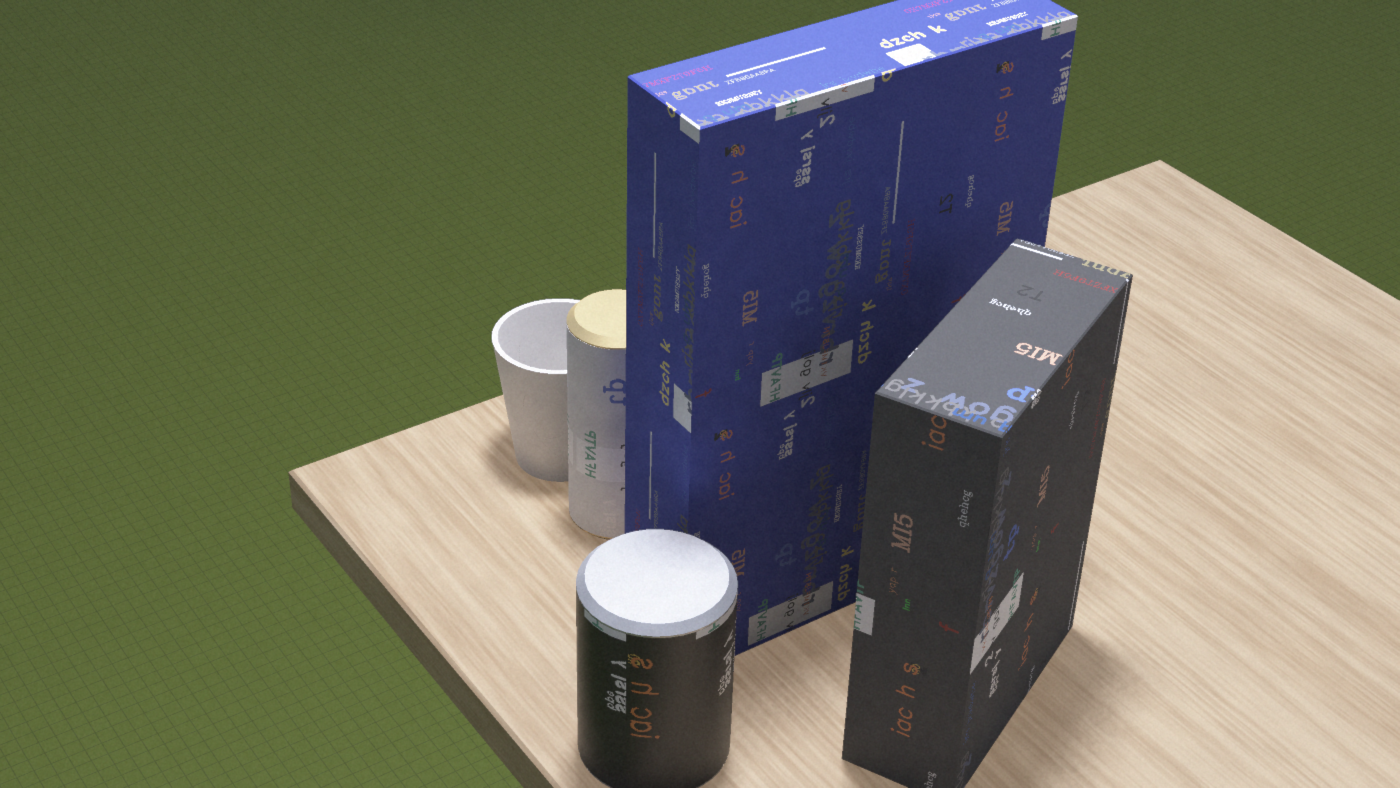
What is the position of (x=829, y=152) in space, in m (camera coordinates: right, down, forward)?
(0.057, -0.107, 0.930)

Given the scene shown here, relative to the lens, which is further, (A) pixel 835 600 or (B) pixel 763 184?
(A) pixel 835 600

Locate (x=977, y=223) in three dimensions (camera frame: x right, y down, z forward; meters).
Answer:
(0.134, -0.082, 1.012)

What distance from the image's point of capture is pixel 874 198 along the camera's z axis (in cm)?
96.2

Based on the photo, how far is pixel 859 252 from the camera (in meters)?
0.97

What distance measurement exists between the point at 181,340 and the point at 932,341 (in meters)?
2.21

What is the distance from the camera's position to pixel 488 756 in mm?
2322

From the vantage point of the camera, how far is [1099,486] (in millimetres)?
1201

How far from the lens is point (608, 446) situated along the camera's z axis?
1.11 meters

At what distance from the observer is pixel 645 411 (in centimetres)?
100.3

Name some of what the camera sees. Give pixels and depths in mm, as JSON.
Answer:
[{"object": "can", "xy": [655, 660], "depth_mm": 939}]

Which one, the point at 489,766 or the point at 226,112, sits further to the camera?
the point at 226,112

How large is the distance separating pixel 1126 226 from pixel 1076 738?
505 mm

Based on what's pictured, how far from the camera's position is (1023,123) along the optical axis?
39.16 inches

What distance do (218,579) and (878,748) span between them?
1.69 meters

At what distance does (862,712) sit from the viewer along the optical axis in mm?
994

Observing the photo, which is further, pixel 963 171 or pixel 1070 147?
pixel 1070 147

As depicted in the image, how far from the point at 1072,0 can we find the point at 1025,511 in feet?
10.42
